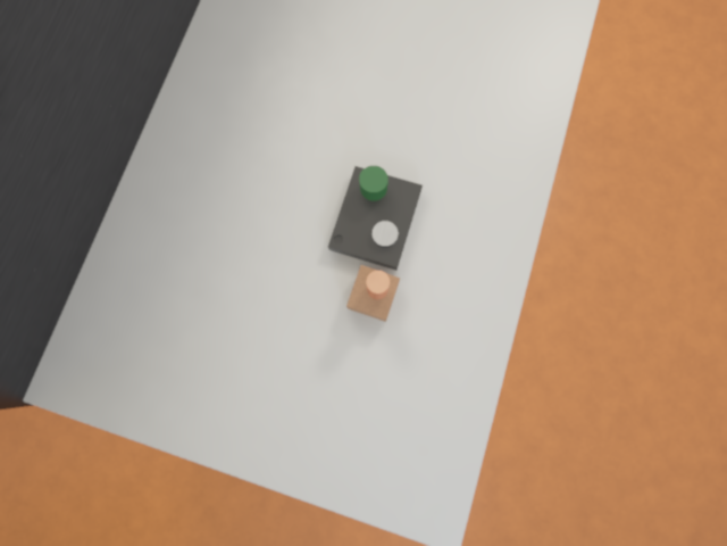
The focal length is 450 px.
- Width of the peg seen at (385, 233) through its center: 4.4 centimeters
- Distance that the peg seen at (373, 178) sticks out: 3.9 centimeters
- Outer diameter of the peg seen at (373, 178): 4.8 centimeters
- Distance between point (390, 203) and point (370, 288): 18.6 centimeters
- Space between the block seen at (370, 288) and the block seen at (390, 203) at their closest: 1.6 centimeters
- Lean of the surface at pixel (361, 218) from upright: 90°
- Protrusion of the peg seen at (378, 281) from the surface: 6.7 centimeters
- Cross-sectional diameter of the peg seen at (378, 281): 3.5 centimeters
